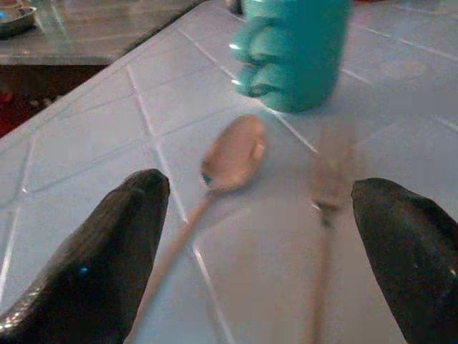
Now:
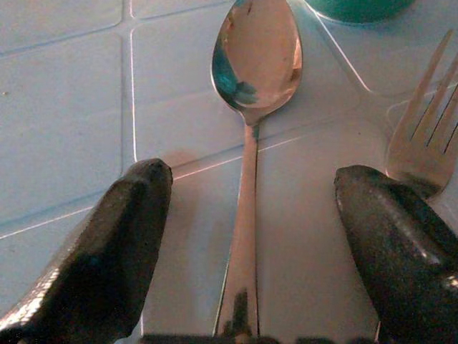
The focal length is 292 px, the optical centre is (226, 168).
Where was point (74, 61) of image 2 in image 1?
[123, 170]
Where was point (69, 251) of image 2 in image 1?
on the gripper
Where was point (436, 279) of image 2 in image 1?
on the gripper
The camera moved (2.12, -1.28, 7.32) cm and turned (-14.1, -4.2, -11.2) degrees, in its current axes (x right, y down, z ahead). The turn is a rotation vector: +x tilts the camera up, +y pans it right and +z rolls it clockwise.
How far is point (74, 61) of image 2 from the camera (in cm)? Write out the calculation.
Same point in image 1: (123, 170)
Lens distortion: small
Corrected for the turn = (123, 170) rotated by (14.1, 4.2, 11.2) degrees = (152, 79)
Shift in x = 152 - 74 = 78 px
Pixels from centre = 152 - 226 = -74 px
Depth = (focal length · move right - pixels from centre · move ahead) / shift = (292 · 2.12 - (-74) · 7.32) / 78 = (619.04 - (-541.68)) / 78 = 1160.72 / 78 = 14.9 cm
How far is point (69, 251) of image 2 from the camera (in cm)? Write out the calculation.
Same point in image 1: it moves with the camera, so can't triangulate
Estimated depth ≈ 5.9 cm
